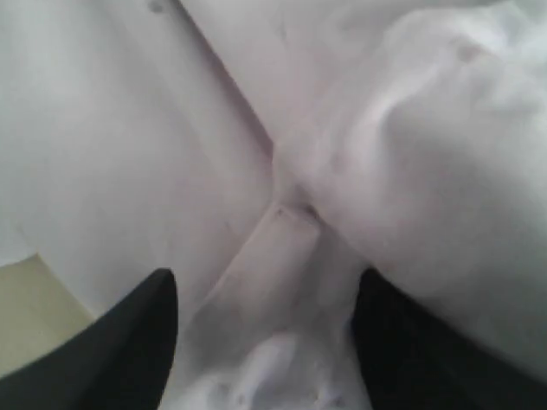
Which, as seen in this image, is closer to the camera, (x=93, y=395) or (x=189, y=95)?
(x=93, y=395)

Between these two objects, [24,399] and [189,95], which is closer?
[24,399]

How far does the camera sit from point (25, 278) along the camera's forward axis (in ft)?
0.646

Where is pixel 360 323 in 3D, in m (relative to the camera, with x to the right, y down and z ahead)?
(0.023, 0.031, 0.114)

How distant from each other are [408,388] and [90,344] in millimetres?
60

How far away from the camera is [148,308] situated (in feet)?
0.303

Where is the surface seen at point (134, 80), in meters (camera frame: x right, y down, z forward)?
(-0.052, -0.047, 0.159)

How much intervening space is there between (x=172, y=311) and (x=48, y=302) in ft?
0.378

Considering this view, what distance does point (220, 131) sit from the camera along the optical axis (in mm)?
147

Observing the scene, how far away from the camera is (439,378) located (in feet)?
0.240

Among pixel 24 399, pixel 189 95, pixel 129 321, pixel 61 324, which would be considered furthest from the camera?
pixel 61 324

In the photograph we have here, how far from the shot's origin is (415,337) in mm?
86

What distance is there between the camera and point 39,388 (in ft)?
0.206

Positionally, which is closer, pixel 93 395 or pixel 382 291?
pixel 93 395

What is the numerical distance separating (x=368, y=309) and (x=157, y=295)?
0.168ft

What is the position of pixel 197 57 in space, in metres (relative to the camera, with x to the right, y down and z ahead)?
(-0.026, -0.052, 0.147)

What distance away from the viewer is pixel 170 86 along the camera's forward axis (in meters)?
0.154

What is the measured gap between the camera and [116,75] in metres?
0.161

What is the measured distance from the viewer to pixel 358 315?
116mm

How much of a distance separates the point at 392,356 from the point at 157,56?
0.410 ft

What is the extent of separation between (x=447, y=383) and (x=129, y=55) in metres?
0.146

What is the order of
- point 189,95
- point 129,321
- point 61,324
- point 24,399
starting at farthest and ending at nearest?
point 61,324 → point 189,95 → point 129,321 → point 24,399

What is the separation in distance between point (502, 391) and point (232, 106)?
0.362ft
